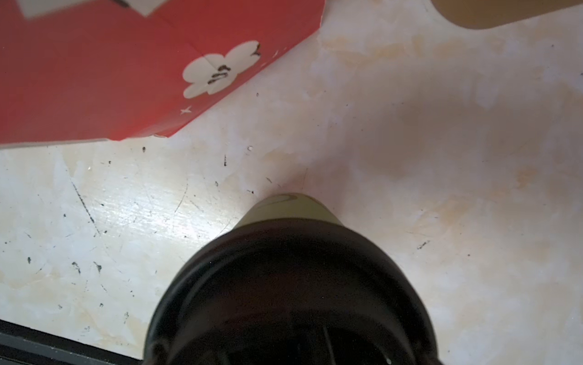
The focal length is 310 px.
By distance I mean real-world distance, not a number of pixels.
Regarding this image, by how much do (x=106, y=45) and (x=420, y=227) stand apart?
0.618 feet

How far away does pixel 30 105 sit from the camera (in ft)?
0.233

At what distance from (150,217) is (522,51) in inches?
9.59

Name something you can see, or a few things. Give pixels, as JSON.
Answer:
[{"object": "black lid", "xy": [290, 287]}]

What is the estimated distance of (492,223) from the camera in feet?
0.653

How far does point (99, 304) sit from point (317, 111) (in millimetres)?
189

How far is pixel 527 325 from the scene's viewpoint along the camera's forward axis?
212 mm

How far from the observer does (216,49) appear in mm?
105

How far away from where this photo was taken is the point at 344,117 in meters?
0.186

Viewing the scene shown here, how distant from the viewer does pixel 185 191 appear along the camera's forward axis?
0.193 m

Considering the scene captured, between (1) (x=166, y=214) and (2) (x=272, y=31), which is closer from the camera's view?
(2) (x=272, y=31)

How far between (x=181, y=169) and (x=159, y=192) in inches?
0.80

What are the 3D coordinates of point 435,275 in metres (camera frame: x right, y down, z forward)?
(0.096, 0.058, 0.205)

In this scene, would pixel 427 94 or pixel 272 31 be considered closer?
pixel 272 31

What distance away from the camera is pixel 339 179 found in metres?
0.193

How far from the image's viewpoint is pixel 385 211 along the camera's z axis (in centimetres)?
19.7

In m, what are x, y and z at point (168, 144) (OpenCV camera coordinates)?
(-0.076, -0.022, 0.188)

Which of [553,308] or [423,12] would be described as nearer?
[423,12]
